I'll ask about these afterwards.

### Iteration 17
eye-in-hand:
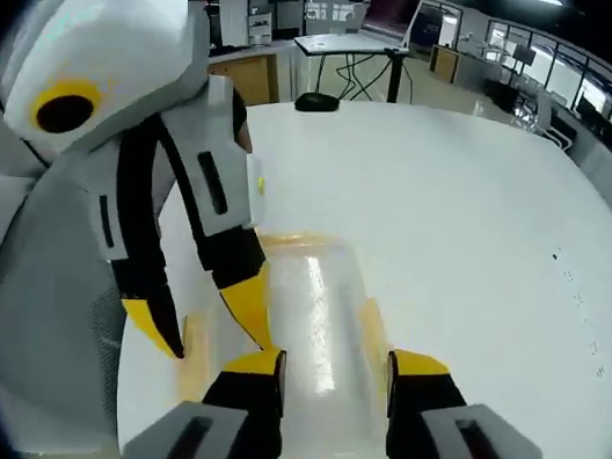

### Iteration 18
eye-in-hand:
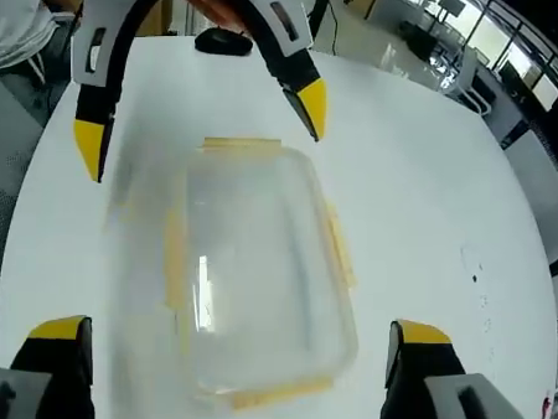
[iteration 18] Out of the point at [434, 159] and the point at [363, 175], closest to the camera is the point at [363, 175].
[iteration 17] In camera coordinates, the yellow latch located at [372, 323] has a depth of 20.7 cm.
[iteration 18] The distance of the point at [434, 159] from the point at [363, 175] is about 20.5 cm.
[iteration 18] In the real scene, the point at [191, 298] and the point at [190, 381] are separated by 7.1 cm, point to point.
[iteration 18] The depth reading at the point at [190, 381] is 16.5 cm.
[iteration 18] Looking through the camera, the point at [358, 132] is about 37.3 cm away.
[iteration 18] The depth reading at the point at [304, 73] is 14.4 cm.
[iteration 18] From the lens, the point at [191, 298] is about 19.5 cm away.
